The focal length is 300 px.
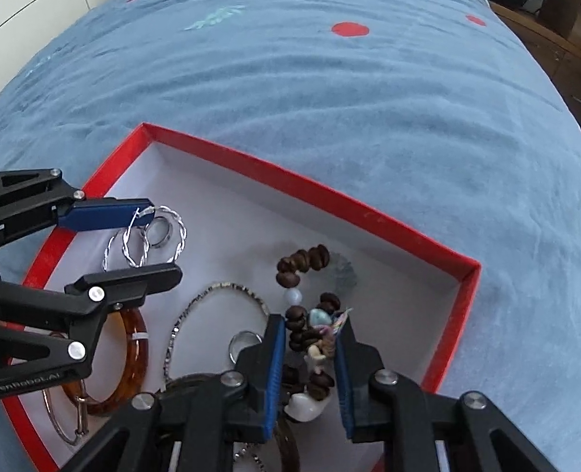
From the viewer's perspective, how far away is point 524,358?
10.3 centimetres

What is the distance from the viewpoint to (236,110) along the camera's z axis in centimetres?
20.5

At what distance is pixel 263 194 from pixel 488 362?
140mm

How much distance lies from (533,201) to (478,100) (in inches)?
4.21

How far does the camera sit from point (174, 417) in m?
0.065

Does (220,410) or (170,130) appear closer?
(220,410)

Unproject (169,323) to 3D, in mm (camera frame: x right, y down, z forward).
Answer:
(-62, 44, 138)

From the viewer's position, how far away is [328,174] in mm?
166

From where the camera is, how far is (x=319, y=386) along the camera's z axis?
0.336 ft

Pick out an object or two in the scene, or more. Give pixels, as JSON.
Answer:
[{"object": "brown bead bracelet", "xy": [307, 260]}]

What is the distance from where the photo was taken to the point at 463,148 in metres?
0.167

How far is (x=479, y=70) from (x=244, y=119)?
0.252 m

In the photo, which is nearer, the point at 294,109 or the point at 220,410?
the point at 220,410

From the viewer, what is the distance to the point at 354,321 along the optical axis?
124 mm

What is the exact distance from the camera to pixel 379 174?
0.162m

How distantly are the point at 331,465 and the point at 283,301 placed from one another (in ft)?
0.261

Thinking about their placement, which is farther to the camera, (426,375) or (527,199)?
(527,199)

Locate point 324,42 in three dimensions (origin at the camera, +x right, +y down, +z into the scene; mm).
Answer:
(32, -198, 254)
